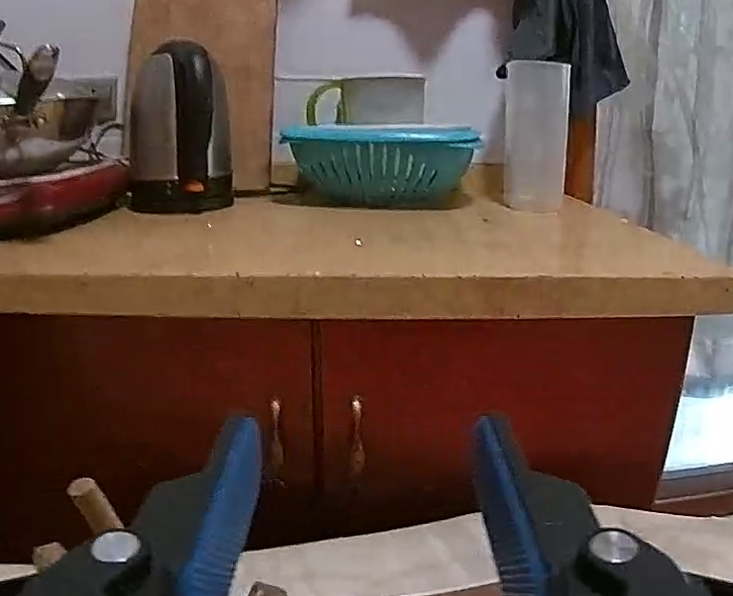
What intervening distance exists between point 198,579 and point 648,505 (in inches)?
26.38

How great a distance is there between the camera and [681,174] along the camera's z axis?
128.6 centimetres

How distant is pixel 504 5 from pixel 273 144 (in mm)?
472

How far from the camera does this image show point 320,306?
51.9cm

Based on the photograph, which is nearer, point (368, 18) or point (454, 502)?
point (454, 502)

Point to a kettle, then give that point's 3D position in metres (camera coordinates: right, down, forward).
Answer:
(180, 139), at (-0.241, -0.203, 0.761)

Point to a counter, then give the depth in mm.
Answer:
(248, 271), 523 mm

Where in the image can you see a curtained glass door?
(723, 190)

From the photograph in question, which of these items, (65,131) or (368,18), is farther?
(368,18)

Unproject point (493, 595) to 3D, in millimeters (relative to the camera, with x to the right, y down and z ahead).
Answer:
(52, 122, 231)

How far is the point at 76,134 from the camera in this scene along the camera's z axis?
76.6cm

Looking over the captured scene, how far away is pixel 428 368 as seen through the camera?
21.92 inches

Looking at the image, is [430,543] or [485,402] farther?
[485,402]

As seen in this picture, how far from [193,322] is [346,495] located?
226 millimetres

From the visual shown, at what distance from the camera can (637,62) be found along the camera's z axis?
122.1 centimetres

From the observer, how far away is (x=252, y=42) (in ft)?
3.133

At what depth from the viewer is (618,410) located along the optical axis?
1.909ft

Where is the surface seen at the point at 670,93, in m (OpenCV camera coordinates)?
(0.692, -0.459, 1.238)

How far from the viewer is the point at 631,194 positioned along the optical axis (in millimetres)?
1300

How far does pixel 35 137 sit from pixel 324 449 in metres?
0.528

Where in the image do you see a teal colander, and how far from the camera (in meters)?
(382, 165), 0.799 meters
